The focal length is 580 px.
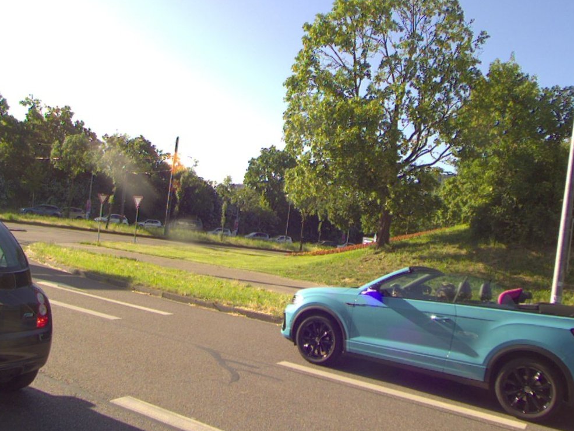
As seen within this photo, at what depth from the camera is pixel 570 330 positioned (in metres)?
6.28

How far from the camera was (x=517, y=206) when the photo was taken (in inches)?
855

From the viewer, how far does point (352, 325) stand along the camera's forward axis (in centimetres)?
761

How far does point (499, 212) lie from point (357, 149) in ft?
20.8

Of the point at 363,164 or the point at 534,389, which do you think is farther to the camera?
the point at 363,164

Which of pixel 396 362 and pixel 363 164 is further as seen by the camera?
pixel 363 164

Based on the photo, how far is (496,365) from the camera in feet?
21.5

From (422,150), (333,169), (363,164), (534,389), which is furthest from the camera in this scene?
(422,150)

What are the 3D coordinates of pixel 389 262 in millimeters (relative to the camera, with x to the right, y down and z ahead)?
(3988, 1778, 22889)

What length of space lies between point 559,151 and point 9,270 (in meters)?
20.3

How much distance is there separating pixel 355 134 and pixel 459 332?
1363 cm

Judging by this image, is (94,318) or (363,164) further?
(363,164)

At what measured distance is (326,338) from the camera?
8.06m

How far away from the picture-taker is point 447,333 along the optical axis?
687 centimetres

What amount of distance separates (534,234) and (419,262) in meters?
4.07

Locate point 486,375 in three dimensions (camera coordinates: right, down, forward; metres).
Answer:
(2.24, 1.74, 6.58)

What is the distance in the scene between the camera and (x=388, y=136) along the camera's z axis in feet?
66.6

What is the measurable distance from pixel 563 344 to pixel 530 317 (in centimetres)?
44

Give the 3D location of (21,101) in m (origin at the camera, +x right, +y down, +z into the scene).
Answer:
(-34.70, -14.32, 73.74)

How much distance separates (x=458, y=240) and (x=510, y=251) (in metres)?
2.77

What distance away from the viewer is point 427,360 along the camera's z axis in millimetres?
6938

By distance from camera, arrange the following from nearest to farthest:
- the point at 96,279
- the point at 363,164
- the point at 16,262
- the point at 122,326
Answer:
the point at 16,262 < the point at 122,326 < the point at 96,279 < the point at 363,164

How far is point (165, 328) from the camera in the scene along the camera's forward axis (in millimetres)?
8916
